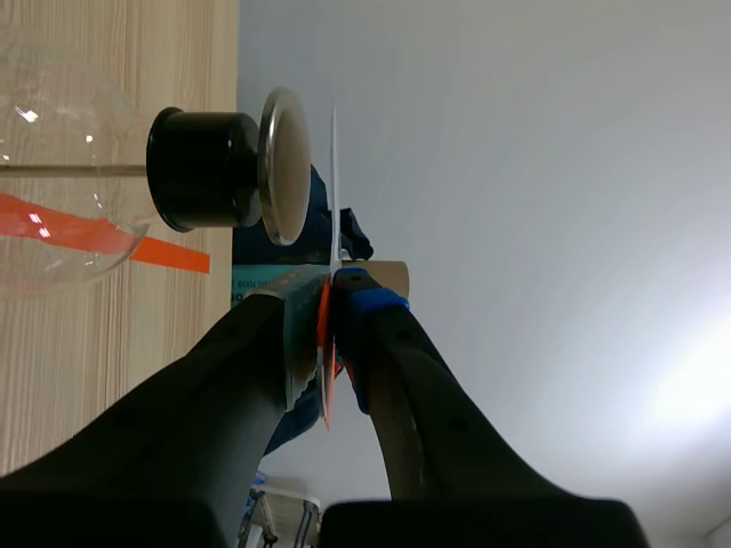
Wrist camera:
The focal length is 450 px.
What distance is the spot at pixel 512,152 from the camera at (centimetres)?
Depth: 98.2 cm.
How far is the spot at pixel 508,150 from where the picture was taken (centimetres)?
It's roughly 97.9 cm from the lens.
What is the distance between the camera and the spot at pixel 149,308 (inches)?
Looks like 13.2 in.
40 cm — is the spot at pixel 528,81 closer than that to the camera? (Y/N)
N
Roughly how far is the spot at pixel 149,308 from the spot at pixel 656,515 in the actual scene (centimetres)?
Just about 249.3 cm.
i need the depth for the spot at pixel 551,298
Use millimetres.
About 1201 mm.
